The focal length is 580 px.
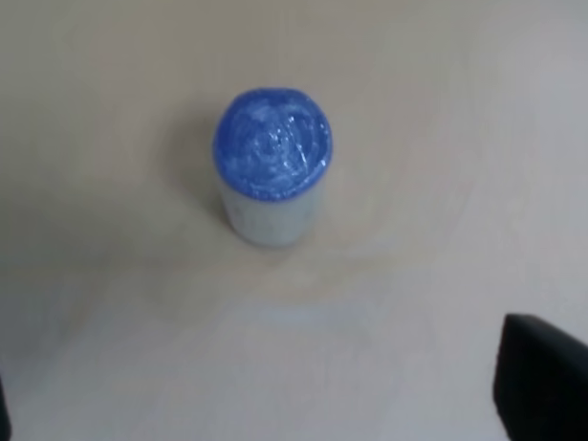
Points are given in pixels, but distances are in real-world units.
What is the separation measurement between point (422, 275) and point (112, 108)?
0.793 feet

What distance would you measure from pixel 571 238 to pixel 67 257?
33.7 centimetres

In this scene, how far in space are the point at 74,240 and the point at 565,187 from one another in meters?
0.34

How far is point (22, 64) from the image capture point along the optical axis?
418 mm

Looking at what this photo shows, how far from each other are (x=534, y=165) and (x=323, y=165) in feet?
0.64

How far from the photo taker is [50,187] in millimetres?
396

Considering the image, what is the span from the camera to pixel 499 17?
1.460ft

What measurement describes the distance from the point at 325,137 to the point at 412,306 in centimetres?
14.6

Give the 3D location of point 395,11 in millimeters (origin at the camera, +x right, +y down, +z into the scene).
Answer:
(76, -156, 443)

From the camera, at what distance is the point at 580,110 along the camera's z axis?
0.43 m

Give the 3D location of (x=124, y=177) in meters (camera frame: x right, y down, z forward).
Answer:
(-0.114, -0.029, 0.400)

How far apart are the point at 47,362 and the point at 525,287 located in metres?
0.31

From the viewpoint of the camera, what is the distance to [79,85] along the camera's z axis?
416mm

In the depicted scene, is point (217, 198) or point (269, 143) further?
point (217, 198)

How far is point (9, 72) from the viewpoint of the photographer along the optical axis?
417mm

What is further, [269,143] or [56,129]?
[56,129]

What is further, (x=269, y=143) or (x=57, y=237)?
(x=57, y=237)

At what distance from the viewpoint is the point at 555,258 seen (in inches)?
15.68

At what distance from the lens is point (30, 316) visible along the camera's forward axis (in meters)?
0.38

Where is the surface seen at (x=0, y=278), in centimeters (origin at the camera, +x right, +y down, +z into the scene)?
(-18.7, 3.7, 38.0)

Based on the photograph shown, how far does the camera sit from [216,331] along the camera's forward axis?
377 mm
